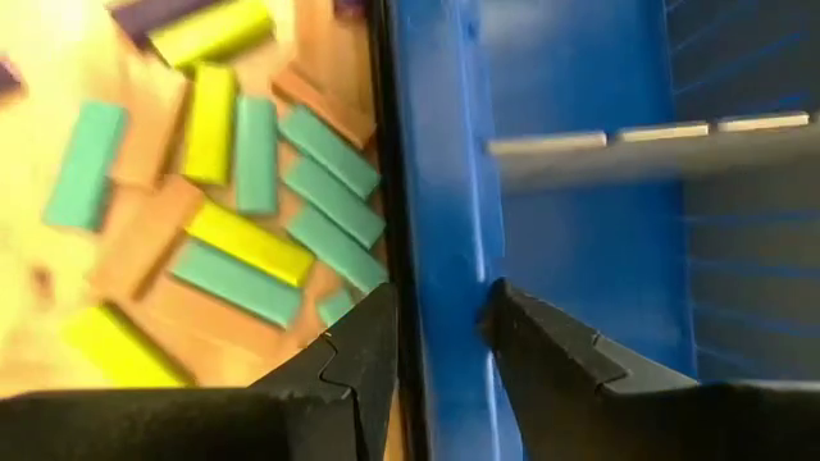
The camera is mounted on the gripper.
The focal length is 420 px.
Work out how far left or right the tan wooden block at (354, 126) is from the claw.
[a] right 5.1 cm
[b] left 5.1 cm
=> b
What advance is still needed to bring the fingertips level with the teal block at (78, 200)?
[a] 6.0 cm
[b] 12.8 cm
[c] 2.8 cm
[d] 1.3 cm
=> b
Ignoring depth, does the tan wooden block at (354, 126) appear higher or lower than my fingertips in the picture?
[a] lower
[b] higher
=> b
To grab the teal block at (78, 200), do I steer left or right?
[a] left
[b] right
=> a
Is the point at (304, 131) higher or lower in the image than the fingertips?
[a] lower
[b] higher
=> b
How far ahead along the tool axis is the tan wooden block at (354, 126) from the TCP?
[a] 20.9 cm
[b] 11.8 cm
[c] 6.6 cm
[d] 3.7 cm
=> a
